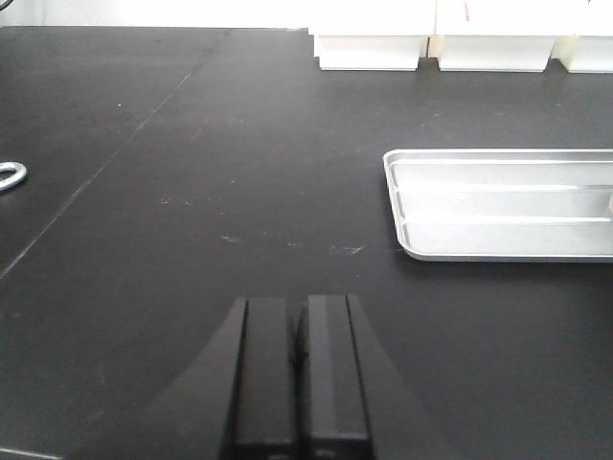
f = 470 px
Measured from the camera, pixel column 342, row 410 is 7.6 cm away.
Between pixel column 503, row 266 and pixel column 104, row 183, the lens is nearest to pixel column 503, row 266.
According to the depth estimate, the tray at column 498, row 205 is 37.4 cm from the camera.
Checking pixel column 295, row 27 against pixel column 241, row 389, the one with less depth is pixel column 241, row 389.
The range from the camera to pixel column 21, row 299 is 31.1 cm.
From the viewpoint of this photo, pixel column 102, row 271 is 33.1 cm away.
